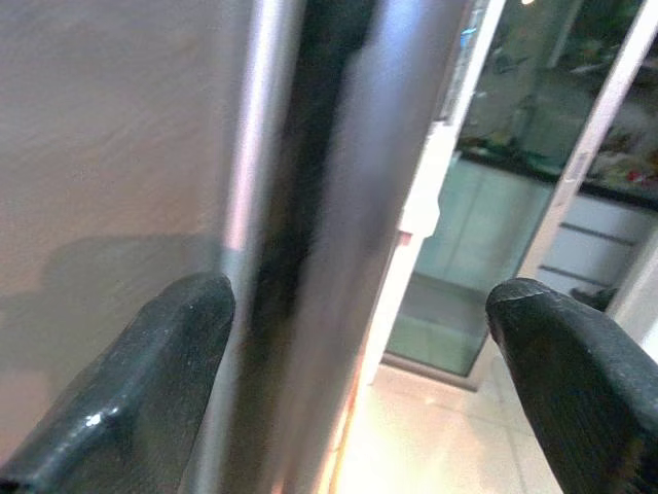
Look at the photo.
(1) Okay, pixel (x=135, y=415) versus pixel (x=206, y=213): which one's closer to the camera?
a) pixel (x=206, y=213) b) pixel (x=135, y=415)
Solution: b) pixel (x=135, y=415)
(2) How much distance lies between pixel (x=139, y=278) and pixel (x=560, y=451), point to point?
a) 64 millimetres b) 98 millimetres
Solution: b) 98 millimetres
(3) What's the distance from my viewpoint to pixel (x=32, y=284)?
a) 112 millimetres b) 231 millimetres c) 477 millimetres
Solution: a) 112 millimetres
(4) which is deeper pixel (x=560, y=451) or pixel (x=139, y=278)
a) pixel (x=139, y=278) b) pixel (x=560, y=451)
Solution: a) pixel (x=139, y=278)
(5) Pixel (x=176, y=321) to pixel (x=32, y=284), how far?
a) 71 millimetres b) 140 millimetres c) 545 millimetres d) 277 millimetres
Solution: a) 71 millimetres
